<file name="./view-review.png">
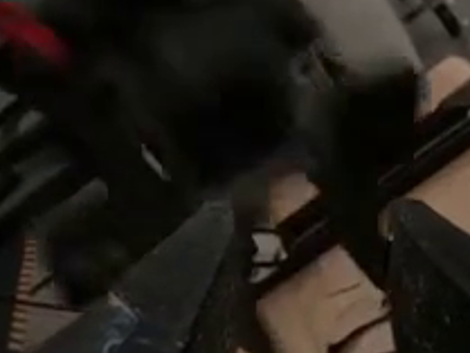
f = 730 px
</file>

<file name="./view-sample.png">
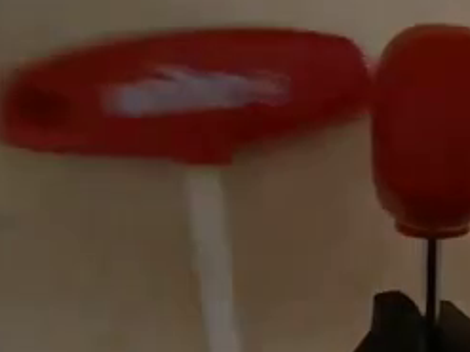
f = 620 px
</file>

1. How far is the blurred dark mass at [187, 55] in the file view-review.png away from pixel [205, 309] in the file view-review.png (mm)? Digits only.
239
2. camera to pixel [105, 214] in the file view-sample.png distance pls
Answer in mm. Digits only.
150
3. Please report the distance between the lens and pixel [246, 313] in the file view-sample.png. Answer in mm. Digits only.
148
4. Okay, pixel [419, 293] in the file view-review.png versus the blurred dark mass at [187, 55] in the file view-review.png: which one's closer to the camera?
pixel [419, 293] in the file view-review.png
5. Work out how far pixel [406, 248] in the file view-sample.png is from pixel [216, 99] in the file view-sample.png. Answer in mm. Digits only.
57
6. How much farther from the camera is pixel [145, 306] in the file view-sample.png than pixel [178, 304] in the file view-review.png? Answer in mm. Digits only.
77
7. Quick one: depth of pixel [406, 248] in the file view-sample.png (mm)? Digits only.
144
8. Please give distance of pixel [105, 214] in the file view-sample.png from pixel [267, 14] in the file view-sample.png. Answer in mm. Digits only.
59
